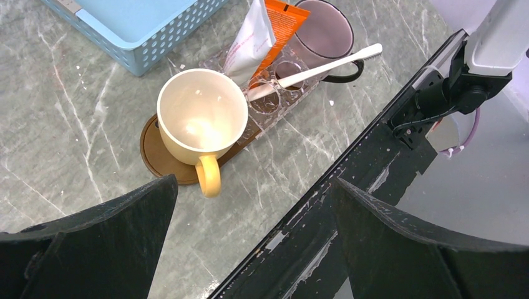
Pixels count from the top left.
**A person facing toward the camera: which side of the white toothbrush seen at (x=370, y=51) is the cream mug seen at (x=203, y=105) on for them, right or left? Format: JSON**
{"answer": "right"}

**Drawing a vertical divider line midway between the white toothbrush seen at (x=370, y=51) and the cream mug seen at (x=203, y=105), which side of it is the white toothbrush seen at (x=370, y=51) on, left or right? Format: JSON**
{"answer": "right"}

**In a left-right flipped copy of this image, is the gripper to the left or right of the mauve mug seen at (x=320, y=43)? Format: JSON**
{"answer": "right"}

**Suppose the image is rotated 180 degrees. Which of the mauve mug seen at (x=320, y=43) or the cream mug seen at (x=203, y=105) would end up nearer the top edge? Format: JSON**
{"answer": "the cream mug"}

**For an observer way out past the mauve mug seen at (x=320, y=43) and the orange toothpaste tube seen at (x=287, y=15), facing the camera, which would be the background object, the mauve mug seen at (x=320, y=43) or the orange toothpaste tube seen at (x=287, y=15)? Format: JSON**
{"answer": "the orange toothpaste tube"}

